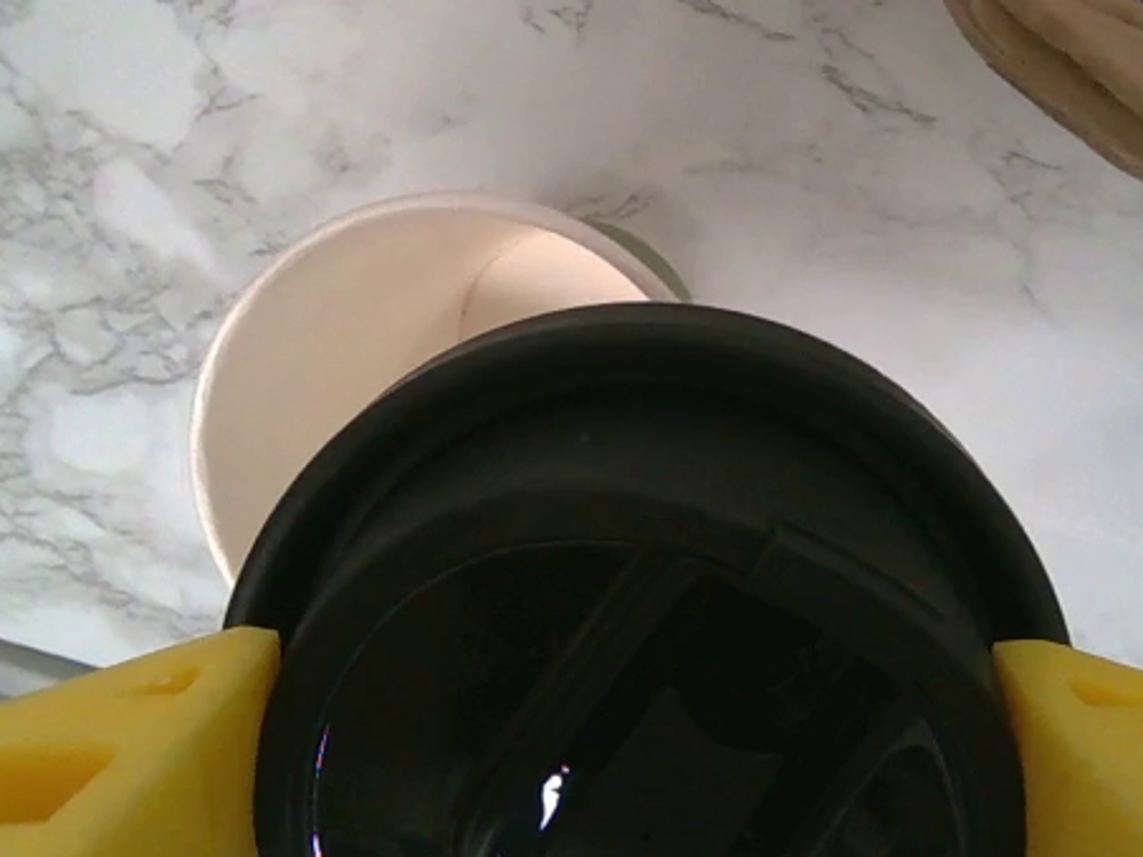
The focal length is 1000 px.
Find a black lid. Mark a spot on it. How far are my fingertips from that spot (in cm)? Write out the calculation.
Where the fingertips would meet: at (635, 693), depth ≈ 9.3 cm
Black lid: at (643, 597), depth ≈ 8.1 cm
Ahead = object depth − fingertip depth = 8.1 − 9.3 = -1.2 cm
Right of the fingertips ≈ 0.1 cm
Down from the fingertips ≈ -1.3 cm
Straight-line distance = √(ahead² + right² + down²) = √((-1.2)² + 0.1² + (-1.3)²) = 1.8 cm
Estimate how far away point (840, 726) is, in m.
0.08
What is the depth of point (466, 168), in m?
0.26
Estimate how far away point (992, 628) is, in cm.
9.4
